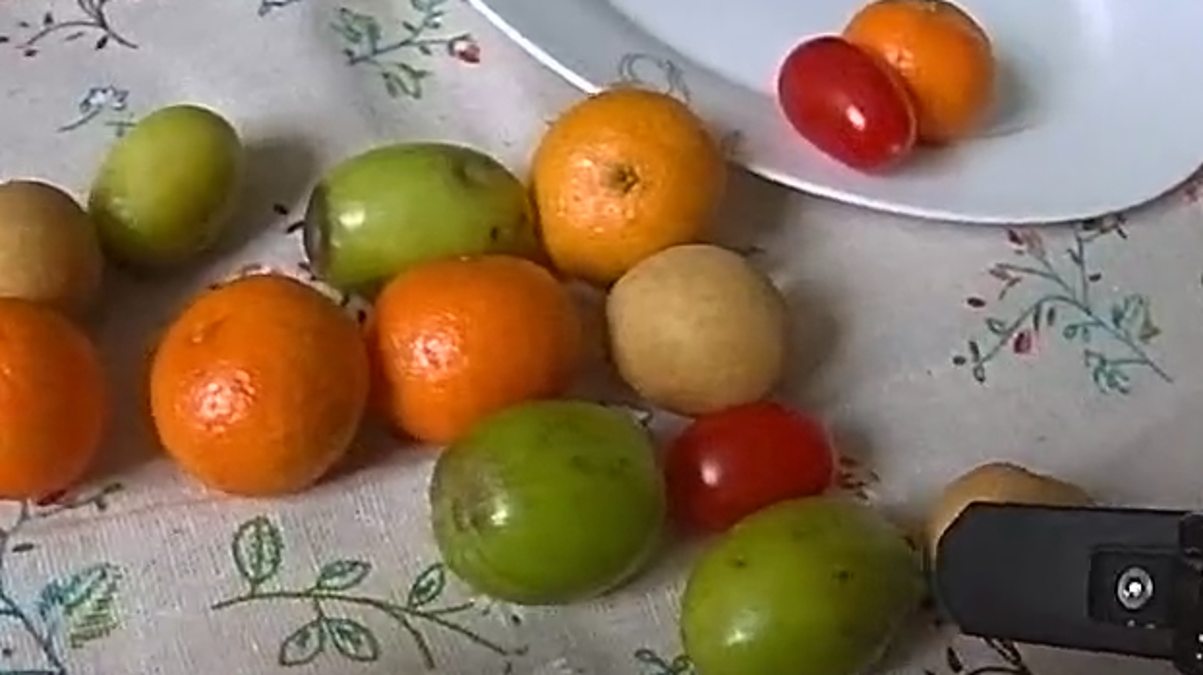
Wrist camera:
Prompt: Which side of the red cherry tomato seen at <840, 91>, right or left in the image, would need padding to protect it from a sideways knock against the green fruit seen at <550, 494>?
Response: left

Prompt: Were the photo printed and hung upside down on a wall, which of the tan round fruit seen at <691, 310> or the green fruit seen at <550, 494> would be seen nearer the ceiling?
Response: the green fruit

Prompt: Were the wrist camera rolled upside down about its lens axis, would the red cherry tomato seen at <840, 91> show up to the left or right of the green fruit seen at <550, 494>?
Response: left

